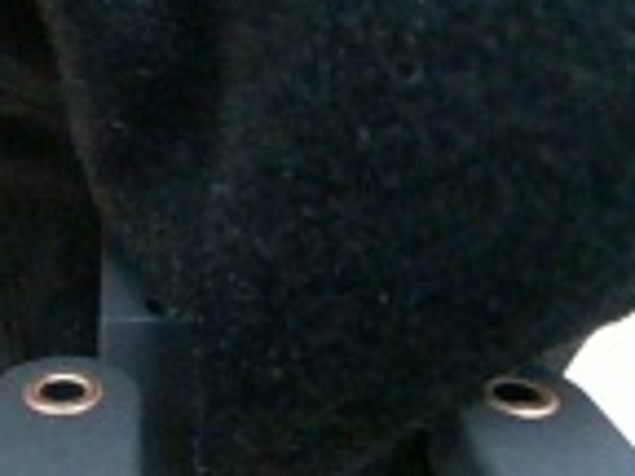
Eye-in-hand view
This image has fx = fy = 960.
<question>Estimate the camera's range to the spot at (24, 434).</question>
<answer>Roughly 6.8 cm.</answer>
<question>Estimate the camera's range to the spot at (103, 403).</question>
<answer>Roughly 7.2 cm.</answer>
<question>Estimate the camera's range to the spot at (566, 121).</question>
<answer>Roughly 8.1 cm.</answer>
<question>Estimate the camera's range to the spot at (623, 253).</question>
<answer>Roughly 8.4 cm.</answer>
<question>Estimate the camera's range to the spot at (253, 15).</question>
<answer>Roughly 8.8 cm.</answer>
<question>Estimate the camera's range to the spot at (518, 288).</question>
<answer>Roughly 7.0 cm.</answer>
